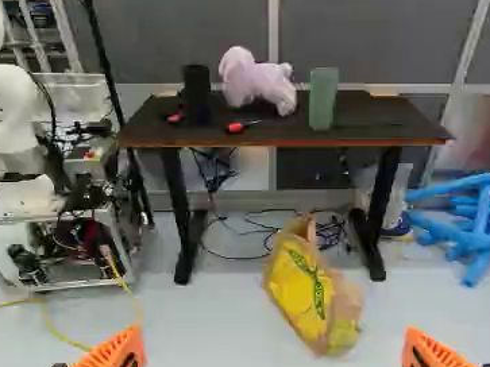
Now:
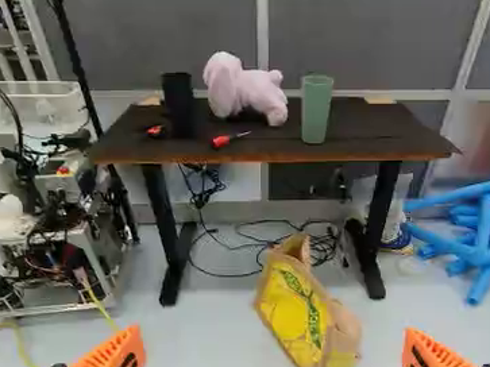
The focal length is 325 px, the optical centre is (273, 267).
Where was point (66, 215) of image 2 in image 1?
[90, 197]
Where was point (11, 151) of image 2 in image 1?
[42, 137]
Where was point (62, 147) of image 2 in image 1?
[86, 135]
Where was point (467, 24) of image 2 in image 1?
[466, 22]
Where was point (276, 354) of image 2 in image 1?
[283, 327]
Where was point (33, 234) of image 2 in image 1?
[63, 211]
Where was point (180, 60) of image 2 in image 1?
[196, 54]
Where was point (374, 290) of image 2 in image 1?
[375, 273]
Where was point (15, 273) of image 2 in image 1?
[41, 251]
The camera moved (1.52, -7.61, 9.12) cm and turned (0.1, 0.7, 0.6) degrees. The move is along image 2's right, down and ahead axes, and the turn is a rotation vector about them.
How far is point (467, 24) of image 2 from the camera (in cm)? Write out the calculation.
Same point in image 1: (466, 22)
Lens distortion: too large to triangulate
Depth ≈ 123.4 cm
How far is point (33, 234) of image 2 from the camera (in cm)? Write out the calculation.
Same point in image 1: (63, 211)
Lens distortion: small
Corrected for the turn = (63, 211) rotated by (-0.1, -0.7, -0.6) degrees = (57, 213)
Parallax in x = 57 - 33 = 24 px
Pixels from centre = 57 - 273 = -216 px
Depth = (focal length * move right - pixels from centre * move ahead) / parallax = (325 * 1.52 - (-216) * 9.12) / 24 = (494 - (-1969.92)) / 24 = 2463.92 / 24 = 102.7 cm
